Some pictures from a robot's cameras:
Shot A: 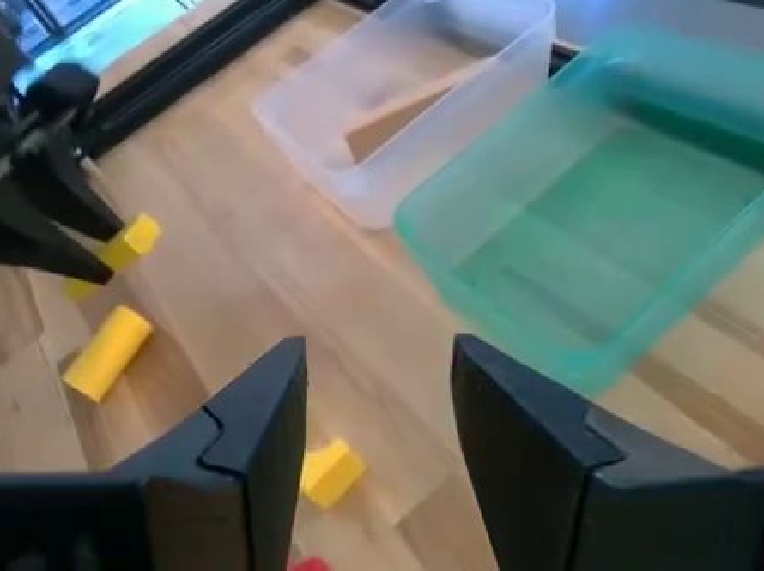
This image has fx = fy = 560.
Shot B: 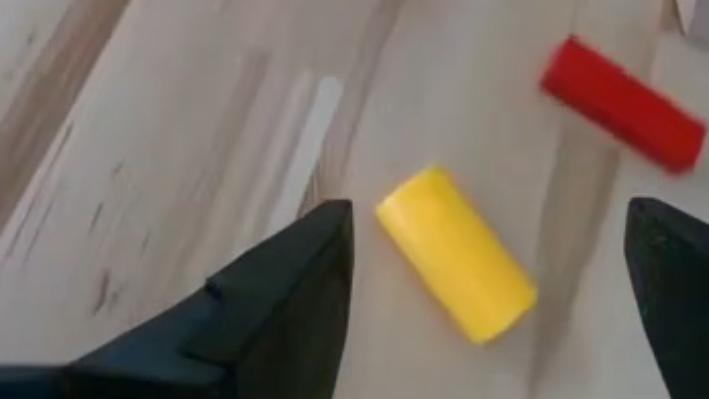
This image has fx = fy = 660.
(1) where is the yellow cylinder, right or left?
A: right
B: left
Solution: A: right
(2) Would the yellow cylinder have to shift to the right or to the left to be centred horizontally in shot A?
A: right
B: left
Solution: A: right
